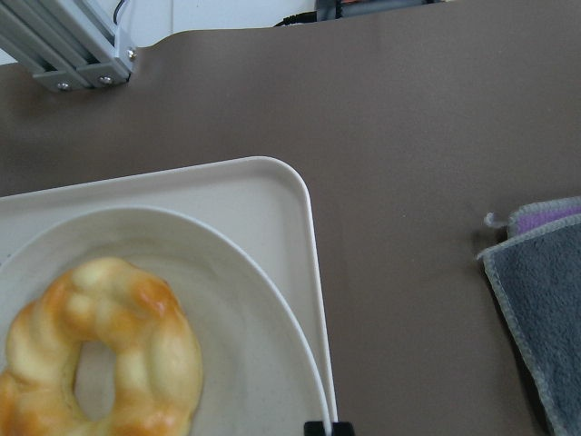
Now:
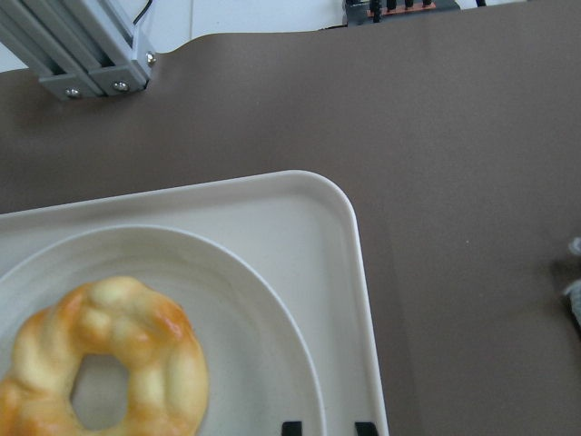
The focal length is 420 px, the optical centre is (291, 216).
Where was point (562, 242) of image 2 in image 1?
[482, 215]
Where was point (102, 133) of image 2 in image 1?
[91, 123]
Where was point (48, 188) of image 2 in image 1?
[46, 172]
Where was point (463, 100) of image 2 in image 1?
[407, 91]
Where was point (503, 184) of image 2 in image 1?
[436, 166]
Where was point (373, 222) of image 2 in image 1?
[326, 200]
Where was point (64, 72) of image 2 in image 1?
[55, 69]
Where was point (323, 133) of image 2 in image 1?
[285, 121]
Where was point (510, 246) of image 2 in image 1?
[439, 219]
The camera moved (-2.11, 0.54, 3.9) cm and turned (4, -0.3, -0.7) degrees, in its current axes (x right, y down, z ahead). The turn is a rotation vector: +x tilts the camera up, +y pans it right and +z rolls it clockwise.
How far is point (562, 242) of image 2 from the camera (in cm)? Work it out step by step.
Match in image 1: (482, 215)
Lens distortion: small
With the camera's turn undone = (482, 215) rotated by (-4, 0.3, 0.7) degrees = (485, 247)
Parallax in x = 485 − 562 = -77 px
Pixels from centre = 485 − 291 = 194 px
Depth = (focal length × move right − pixels from centre × move ahead) ÷ parallax = (420 × (-2.11) − 194 × 3.9) ÷ (-77) = (-886.2 − 756.6) ÷ (-77) = -1642.8 ÷ (-77) = 21.3 cm
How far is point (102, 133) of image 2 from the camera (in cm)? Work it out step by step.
Match in image 1: (91, 123)
Lens distortion: small
With the camera's turn undone = (91, 123) rotated by (-4, 0.3, 0.7) degrees = (97, 151)
Parallax in y = 151 − 133 = 18 px
Pixels from centre = 151 − 216 = -65 px
Depth = (focal length × move down − pixels from centre × move ahead) ÷ parallax = (420 × 0.54 − (-65) × 3.9) ÷ 18 = (226.8 − (-253.5)) ÷ 18 = 480.3 ÷ 18 = 26.7 cm
